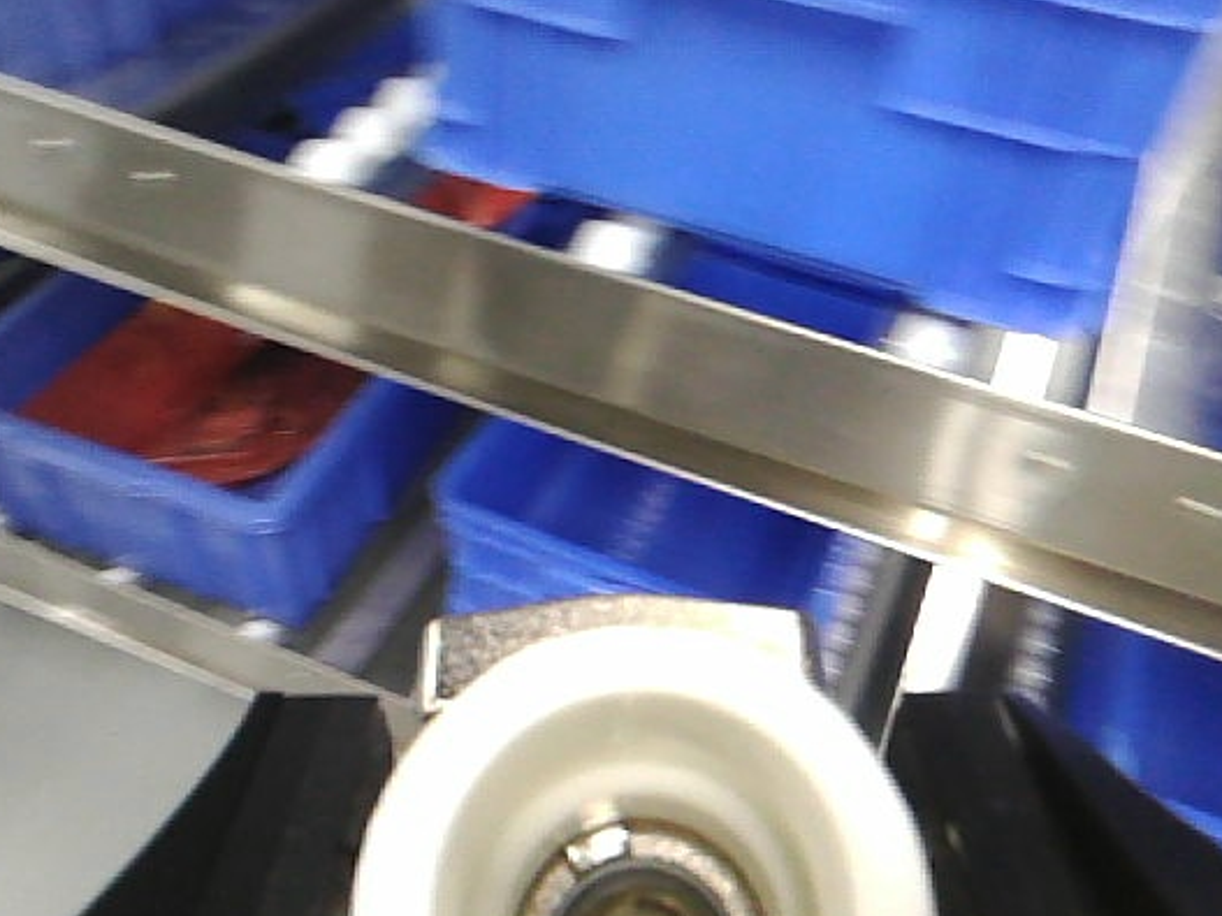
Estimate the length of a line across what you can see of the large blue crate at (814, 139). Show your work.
True span ≈ 29.7 cm
Edges: (427, 139), (1153, 139)
Span in pixels = 1153 - 427 = 726 px
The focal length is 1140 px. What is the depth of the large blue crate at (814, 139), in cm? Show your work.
Distance from the camera = focal length · true span / span in pixels = 1140 · 29.7 / 726 = 46.6 cm
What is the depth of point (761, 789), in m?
0.102
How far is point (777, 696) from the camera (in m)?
0.103
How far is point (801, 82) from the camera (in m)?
0.441
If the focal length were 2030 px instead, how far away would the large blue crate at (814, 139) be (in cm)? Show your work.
Distance from the camera = focal length · true span / span in pixels = 2030 · 29.7 / 726 = 83.0 cm
